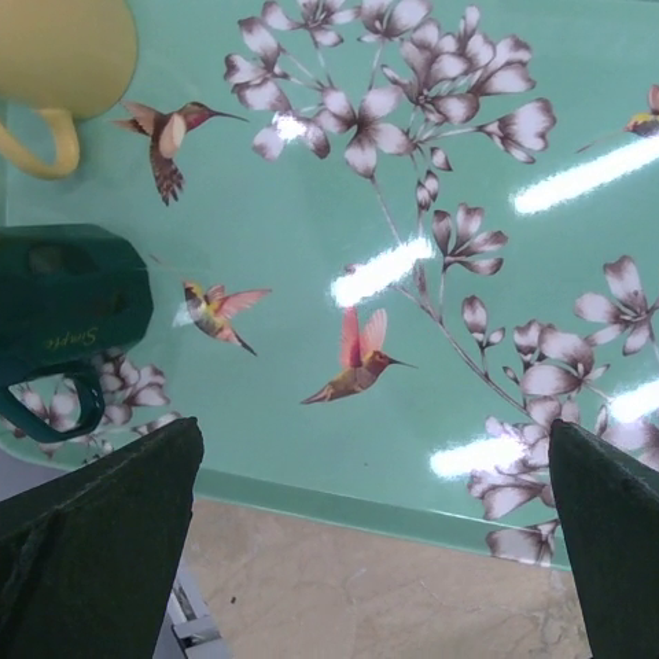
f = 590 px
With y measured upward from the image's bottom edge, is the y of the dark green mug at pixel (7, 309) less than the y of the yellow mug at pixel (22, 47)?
yes
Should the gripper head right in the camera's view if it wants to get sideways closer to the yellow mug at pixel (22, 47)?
no
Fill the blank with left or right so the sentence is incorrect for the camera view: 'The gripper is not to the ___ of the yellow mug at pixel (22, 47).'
right
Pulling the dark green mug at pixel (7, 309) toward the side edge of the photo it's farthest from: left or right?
right
